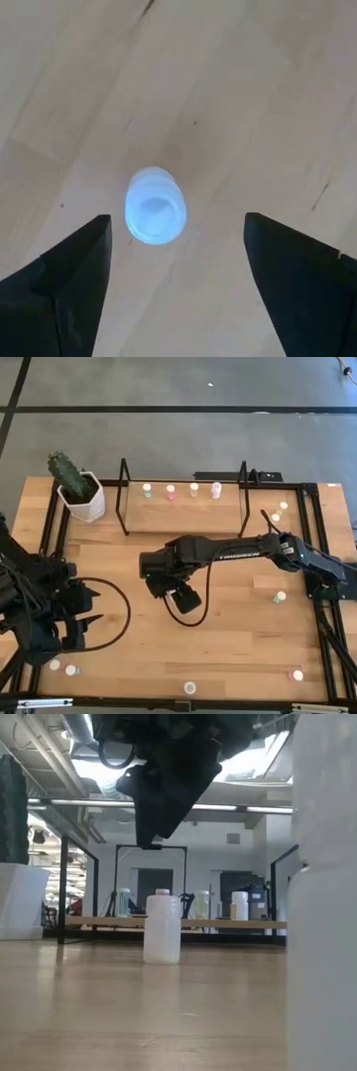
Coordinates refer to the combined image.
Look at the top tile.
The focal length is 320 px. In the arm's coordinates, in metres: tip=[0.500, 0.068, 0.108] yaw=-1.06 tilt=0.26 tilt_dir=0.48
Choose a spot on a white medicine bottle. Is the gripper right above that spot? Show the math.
White medicine bottle: at (155, 206)
Where the gripper would land: (169, 202)
Error right in the image ≈ -0.007 m
Error up in the image ≈ -0.003 m
Image right, in the arm's axes = (cos(yaw), sin(yaw)) = (cos(-1.06), sin(-1.06)) = (0.489, -0.872)
Image up, in the arm's axes = (-sin(yaw), cos(yaw)) = (0.872, 0.489)
Move = error right × image right + error up × image up = -0.007 × (0.489, -0.872) + (-0.003) × (0.872, 0.489) = (-0.006, 0.005) m
Target = tip + move = (0.500, 0.068) + (-0.006, 0.005) = (0.494, 0.073) m
Length of the move = √((-0.006)² + 0.005²) = 0.008 m
Lined up (within 0.02 m)? 0.008 < 0.02, so yes
